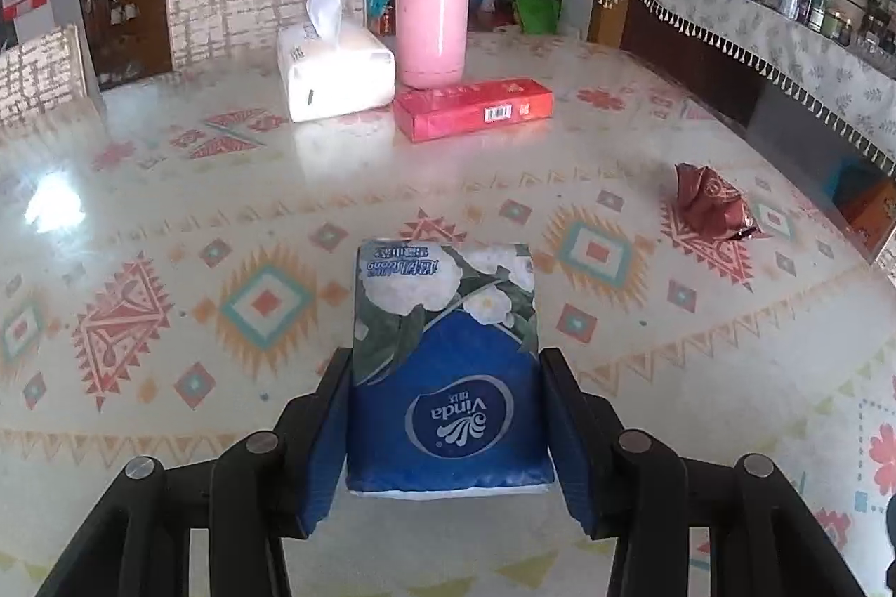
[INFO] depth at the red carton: 33.8 cm
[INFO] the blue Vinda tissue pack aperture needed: 4.9 cm
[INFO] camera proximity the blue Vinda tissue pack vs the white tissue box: The blue Vinda tissue pack
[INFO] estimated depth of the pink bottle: 35.0 cm
